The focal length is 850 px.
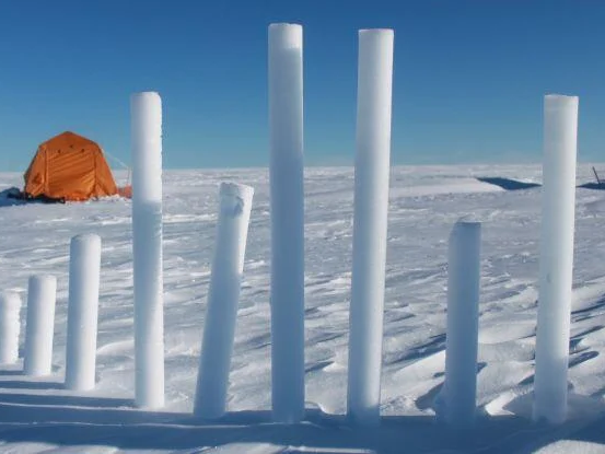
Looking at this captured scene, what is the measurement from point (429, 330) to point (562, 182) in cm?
163

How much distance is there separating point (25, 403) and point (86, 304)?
0.41 metres

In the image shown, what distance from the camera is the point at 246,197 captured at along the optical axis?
273cm

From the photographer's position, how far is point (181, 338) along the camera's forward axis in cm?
408

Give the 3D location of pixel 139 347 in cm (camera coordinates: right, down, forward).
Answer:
(-57, 42, 291)

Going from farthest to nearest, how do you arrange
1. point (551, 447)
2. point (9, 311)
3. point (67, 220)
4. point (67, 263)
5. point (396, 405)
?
point (67, 220) > point (67, 263) > point (9, 311) > point (396, 405) > point (551, 447)

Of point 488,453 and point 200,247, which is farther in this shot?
point 200,247

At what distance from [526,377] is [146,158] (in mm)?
1640

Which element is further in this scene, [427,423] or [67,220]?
[67,220]

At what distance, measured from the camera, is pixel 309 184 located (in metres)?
25.0

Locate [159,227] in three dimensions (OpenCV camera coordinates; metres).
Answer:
(-0.48, 0.00, 2.83)

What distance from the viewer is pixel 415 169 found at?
48.1 m

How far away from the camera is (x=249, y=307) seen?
4900 mm

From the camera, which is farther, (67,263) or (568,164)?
(67,263)

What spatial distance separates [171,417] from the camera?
2805mm

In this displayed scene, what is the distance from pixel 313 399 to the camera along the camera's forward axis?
303 cm

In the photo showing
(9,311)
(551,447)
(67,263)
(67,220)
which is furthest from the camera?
(67,220)

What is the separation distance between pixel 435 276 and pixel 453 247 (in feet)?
11.7

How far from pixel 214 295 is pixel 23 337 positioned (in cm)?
198

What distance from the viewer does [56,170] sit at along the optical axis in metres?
17.1

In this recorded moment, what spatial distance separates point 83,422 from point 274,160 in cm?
107

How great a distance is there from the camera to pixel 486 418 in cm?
281

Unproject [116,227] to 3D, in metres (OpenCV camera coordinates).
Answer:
(-2.57, 0.00, 11.57)
